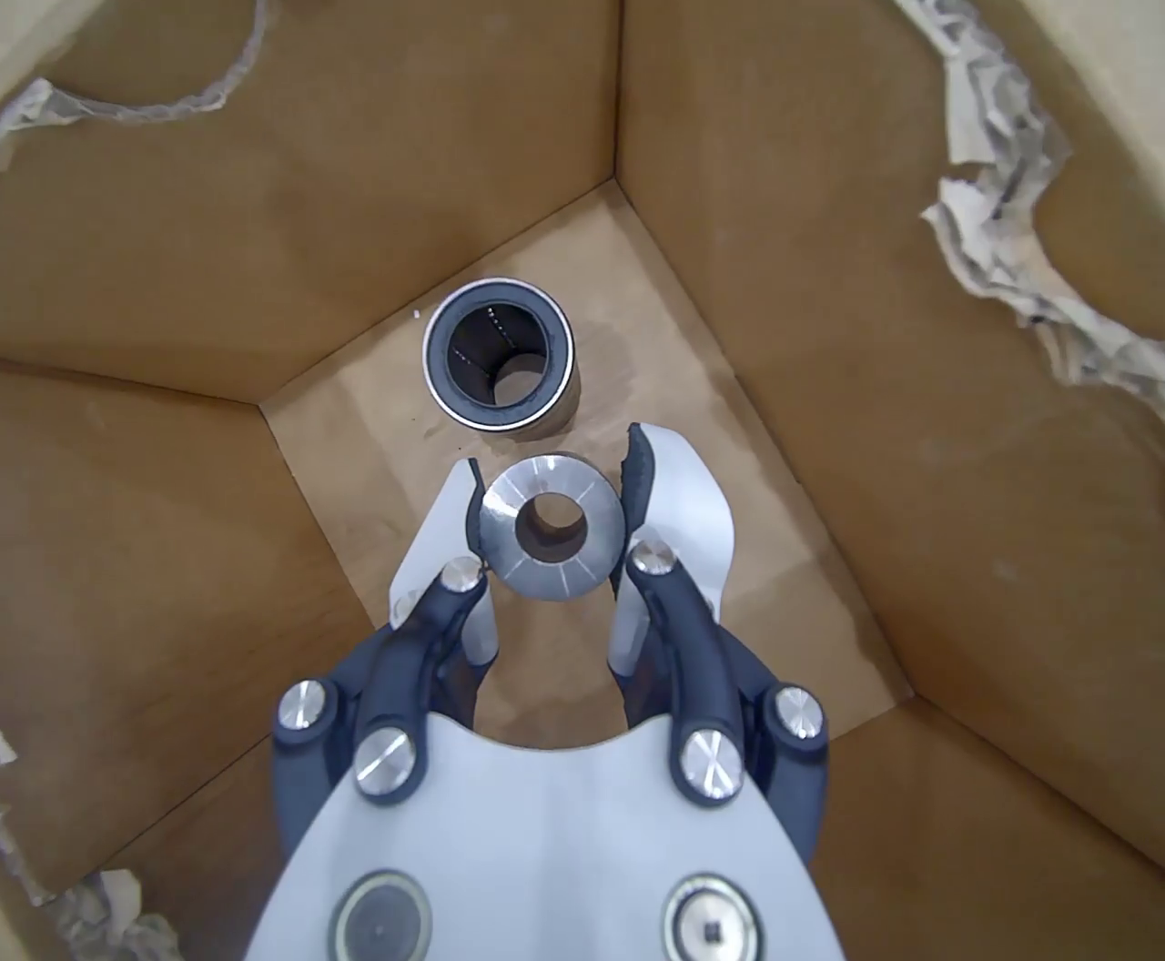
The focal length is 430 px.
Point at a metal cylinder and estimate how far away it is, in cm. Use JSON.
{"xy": [499, 361], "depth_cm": 19.5}
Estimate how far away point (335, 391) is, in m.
0.219
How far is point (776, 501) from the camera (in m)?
0.198
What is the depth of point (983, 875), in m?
0.109
